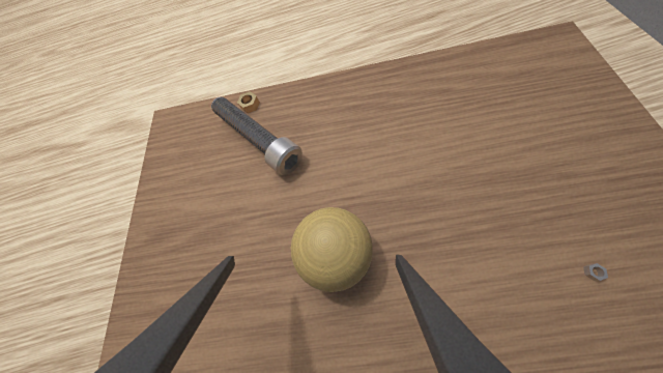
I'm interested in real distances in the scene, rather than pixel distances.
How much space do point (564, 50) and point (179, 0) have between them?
1.690 feet

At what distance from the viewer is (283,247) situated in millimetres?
203

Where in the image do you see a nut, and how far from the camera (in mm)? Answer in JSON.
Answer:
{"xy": [600, 270], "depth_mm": 163}

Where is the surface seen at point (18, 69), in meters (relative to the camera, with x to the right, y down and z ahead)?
(-0.481, -0.179, 0.370)

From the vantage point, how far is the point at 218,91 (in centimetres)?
28.7

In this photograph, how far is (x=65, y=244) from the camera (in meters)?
0.236

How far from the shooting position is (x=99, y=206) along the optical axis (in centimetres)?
24.7

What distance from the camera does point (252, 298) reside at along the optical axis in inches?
7.51

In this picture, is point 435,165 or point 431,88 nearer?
point 435,165

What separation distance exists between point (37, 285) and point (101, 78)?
268 millimetres

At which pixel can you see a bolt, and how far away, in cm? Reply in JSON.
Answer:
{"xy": [260, 137], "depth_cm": 22.2}

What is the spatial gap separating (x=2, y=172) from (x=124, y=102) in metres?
0.160

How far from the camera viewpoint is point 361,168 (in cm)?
22.1

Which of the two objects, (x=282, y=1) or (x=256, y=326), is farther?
(x=282, y=1)

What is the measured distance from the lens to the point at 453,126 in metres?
0.224

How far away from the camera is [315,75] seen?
275 mm

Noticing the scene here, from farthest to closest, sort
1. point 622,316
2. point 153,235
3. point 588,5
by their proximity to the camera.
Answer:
point 588,5 > point 153,235 > point 622,316

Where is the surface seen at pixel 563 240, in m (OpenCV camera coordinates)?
(0.168, 0.040, 0.175)

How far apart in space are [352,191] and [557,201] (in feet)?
0.520

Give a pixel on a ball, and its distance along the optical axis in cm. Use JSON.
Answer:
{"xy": [332, 249], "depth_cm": 14.1}
